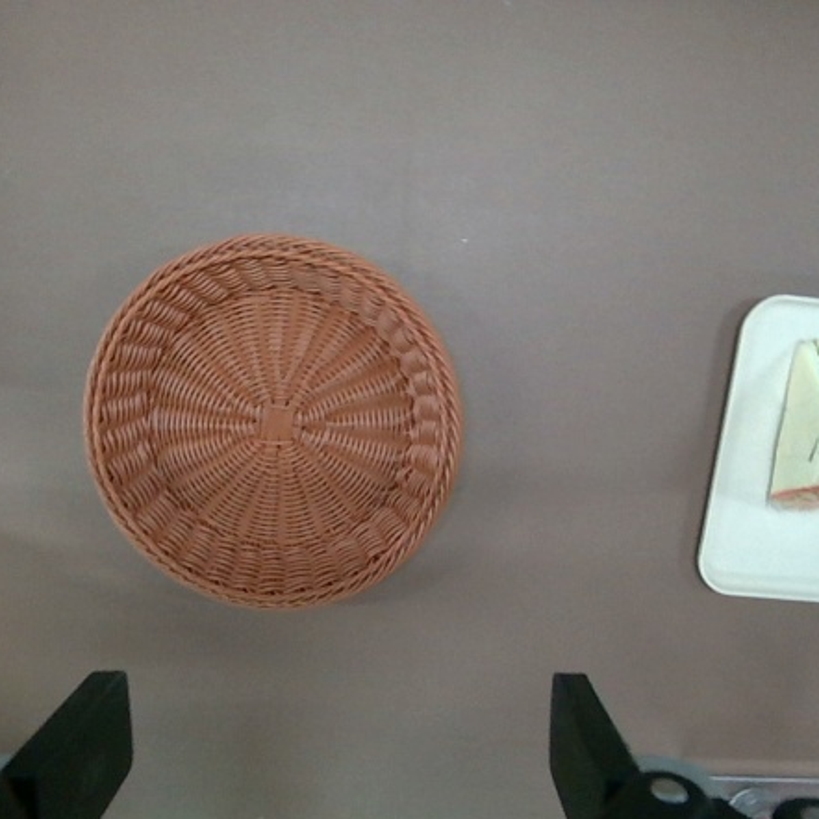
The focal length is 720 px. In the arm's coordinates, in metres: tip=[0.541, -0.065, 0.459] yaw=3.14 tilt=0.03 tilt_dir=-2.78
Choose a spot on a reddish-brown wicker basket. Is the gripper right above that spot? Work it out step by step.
Reddish-brown wicker basket: pixel (273, 417)
Spot straight below the gripper: (369, 434)
Gap right in the picture: about -0.079 m
Gap up in the picture: about 0.015 m
Picture right, in the arm's axes = (cos(yaw), sin(yaw)) = (cos(3.14), sin(3.14)) = (-1.000, 0.002)
Picture up, in the arm's axes = (-sin(yaw), cos(yaw)) = (-0.002, -1.000)
Move = gap right * picture right + gap up * picture up = -0.079 * (-1.000, 0.002) + 0.015 * (-0.002, -1.000) = (0.079, -0.015) m
Goal = tip + move = (0.541, -0.065) + (0.079, -0.015) = (0.620, -0.080) m
Distance to move = sqrt(0.079^2 + (-0.015)^2) = 0.080 m
Lined up (within 0.02 m)? 0.080 >= 0.02, so no
